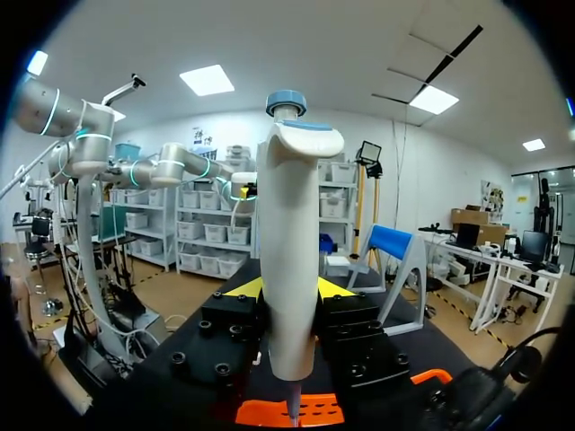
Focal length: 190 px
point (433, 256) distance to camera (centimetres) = 244.0
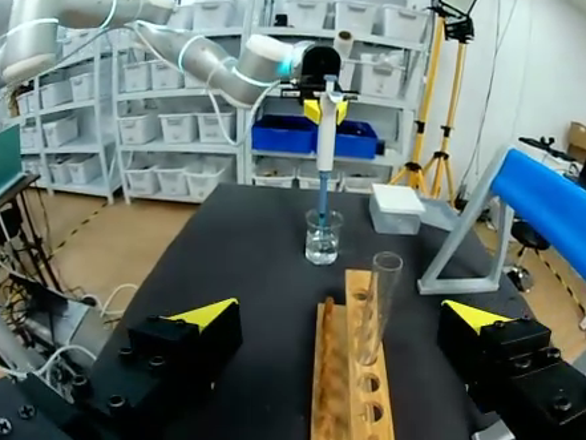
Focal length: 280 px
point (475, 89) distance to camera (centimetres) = 190.1
